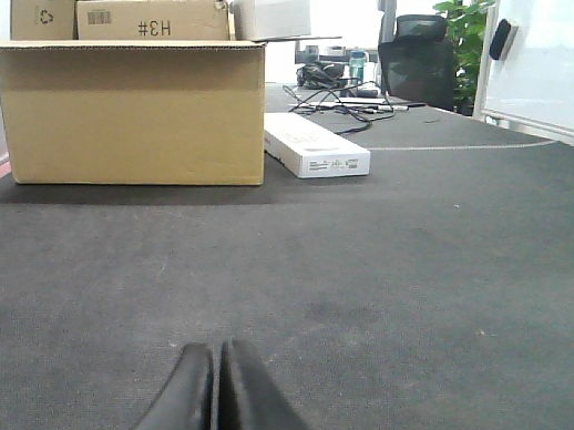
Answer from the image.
In the real world, the longest dimension of the large cardboard box at (100, 111) is about 44.0 cm.
The estimated distance from the white box at (259, 19) to the large cardboard box at (100, 111) is 30.4 cm.
Seen from the camera, the white box at (259, 19) lies at a depth of 81.9 cm.
